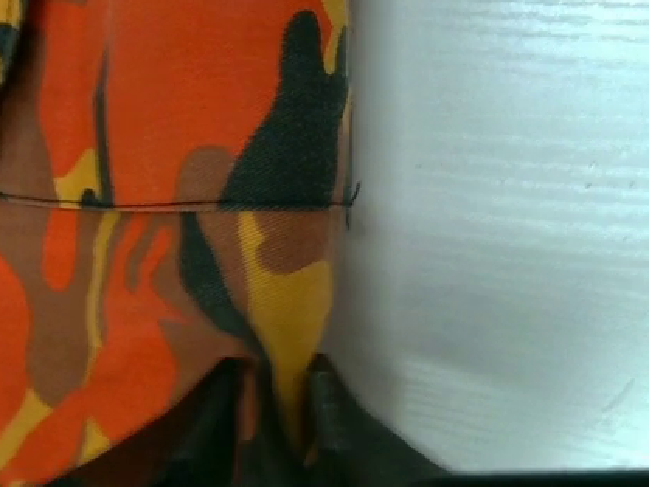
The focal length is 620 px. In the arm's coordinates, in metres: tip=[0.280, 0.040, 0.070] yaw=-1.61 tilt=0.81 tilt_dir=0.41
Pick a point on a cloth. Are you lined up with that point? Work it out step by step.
Cloth: pixel (291, 334)
Spot straight below the gripper: (276, 368)
Gap right in the picture ≈ 0.003 m
Gap up in the picture ≈ 0.008 m
Picture right, in the arm's axes = (cos(yaw), sin(yaw)) = (cos(-1.61), sin(-1.61)) = (-0.039, -0.999)
Picture up, in the arm's axes = (-sin(yaw), cos(yaw)) = (0.999, -0.039)
Move = gap right × picture right + gap up × picture up = 0.003 × (-0.039, -0.999) + 0.008 × (0.999, -0.039) = (0.008, -0.003) m
New position = tip + move = (0.280, 0.040) + (0.008, -0.003) = (0.288, 0.037) m
Length of the move = √(0.008² + (-0.003)²) = 0.009 m
Lined up (within 0.02 m)? 0.009 < 0.02, so yes
